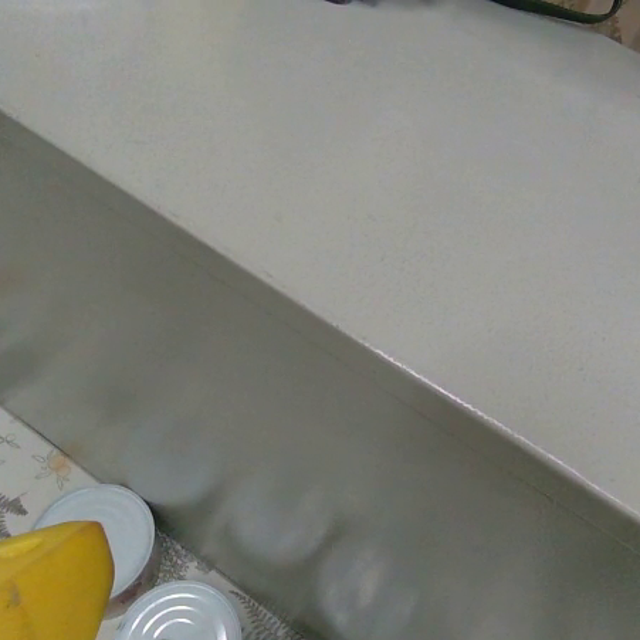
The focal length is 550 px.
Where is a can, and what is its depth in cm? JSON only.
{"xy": [179, 632], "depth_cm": 32.7}
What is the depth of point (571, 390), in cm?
12.5
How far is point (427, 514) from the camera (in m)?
0.156
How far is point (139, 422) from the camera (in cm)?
24.9
